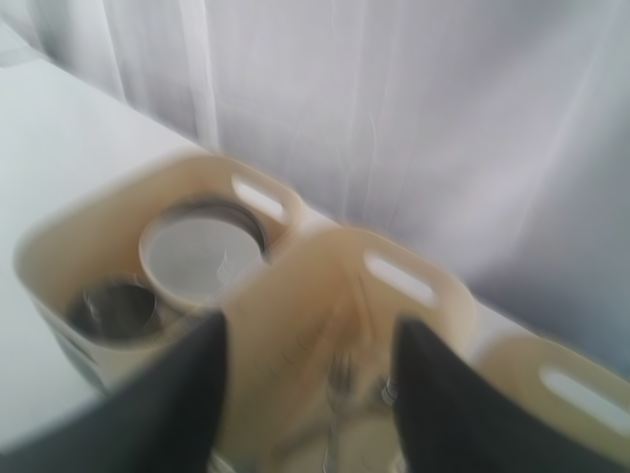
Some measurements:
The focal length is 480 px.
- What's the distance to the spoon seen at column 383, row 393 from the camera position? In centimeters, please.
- about 48.5 cm
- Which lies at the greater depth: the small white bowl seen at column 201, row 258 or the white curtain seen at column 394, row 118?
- the white curtain
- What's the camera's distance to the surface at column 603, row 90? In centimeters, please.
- about 46.8 cm
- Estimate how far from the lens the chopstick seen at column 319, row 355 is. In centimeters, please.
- about 50.6 cm
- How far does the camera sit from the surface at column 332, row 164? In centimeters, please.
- about 74.6 cm
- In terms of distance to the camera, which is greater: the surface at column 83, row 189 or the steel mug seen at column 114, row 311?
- the surface at column 83, row 189
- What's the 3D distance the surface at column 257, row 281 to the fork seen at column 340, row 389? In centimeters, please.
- about 15.5 cm
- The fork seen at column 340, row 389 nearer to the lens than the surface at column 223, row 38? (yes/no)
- yes
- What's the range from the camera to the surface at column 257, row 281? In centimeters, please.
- about 41.9 cm
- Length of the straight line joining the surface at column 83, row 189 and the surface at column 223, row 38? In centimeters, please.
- about 30.7 cm
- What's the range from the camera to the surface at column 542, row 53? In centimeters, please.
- about 48.7 cm
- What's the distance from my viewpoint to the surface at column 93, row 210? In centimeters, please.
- about 46.6 cm
